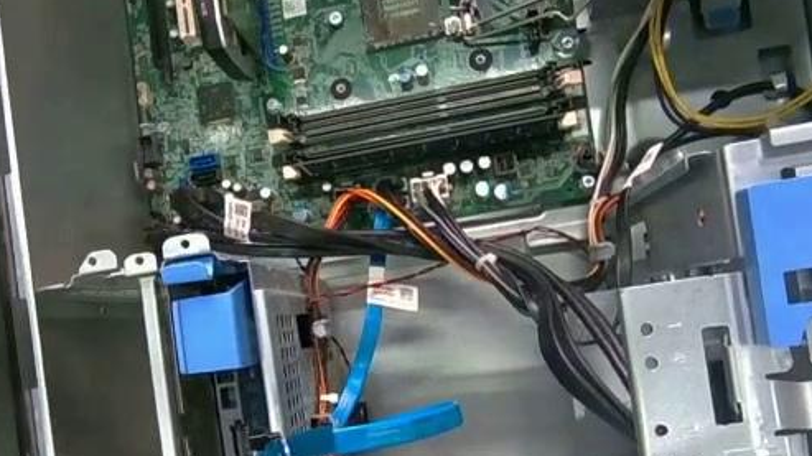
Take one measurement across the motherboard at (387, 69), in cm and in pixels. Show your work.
True span ≈ 24.6 cm
Opposite edges: (135, 69), (580, 69)
Span in pixels = 580 - 135 = 445 px
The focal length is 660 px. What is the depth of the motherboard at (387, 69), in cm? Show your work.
Depth = focal length * true span / span in pixels = 660 * 24.6 / 445 = 36.5 cm
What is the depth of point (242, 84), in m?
0.371
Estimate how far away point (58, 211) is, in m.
0.267
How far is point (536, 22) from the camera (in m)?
0.329
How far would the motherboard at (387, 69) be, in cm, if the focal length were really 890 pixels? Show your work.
Depth = focal length * true span / span in pixels = 890 * 24.6 / 445 = 49.2 cm
